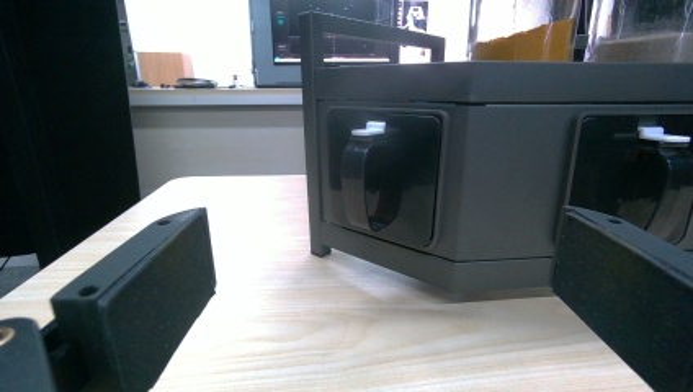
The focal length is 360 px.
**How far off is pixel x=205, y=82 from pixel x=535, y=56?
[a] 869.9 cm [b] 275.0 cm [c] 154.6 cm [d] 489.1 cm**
c

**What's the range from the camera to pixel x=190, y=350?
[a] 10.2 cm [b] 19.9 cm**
b

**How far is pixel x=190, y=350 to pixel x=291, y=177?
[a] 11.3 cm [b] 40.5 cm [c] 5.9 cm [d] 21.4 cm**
b

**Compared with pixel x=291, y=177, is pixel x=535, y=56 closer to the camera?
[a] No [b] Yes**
b

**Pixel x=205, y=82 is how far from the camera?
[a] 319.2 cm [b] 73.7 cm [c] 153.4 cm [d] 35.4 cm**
c

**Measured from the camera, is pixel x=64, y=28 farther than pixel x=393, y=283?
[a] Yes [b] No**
a

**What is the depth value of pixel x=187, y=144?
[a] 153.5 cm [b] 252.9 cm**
a

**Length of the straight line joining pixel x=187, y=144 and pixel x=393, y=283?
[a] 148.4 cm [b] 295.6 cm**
a

